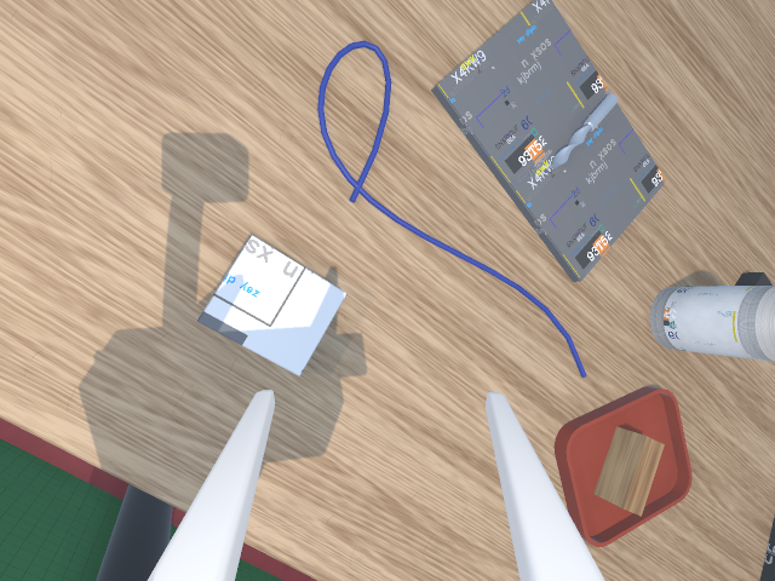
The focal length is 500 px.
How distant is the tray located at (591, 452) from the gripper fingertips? 0.398 m
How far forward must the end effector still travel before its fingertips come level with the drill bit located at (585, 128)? 0.347 m
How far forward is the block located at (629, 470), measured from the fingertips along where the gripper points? 0.174 m
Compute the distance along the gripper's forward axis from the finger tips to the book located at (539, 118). 0.346 m
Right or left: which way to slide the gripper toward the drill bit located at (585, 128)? Right
